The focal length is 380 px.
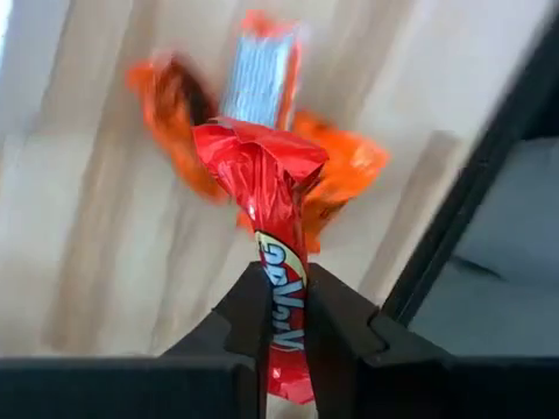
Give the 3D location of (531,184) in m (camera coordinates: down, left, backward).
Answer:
(-0.014, -0.141, -0.222)

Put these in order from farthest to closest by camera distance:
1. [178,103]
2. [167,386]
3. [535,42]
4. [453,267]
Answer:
1. [453,267]
2. [535,42]
3. [178,103]
4. [167,386]

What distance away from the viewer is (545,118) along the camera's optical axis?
21.2 centimetres

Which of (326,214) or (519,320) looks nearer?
(326,214)

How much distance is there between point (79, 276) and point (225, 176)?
17.3cm

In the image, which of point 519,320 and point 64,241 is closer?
point 64,241

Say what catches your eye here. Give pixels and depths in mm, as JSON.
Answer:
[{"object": "orange packet", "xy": [340, 175], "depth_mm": 188}, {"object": "red candy packet", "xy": [274, 233], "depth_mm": 88}]

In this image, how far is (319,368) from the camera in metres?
0.085

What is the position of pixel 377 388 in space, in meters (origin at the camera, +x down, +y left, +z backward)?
(0.027, -0.015, -0.057)

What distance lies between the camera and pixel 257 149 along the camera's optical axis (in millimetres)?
90

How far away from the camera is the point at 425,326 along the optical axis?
0.245 metres

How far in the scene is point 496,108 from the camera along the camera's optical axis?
0.208 metres

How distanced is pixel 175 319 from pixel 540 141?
233 millimetres

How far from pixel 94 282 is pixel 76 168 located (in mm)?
70

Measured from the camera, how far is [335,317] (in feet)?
0.244

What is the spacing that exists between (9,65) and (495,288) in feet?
1.000

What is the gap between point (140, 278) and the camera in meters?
0.222

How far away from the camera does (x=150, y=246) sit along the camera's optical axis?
217 millimetres
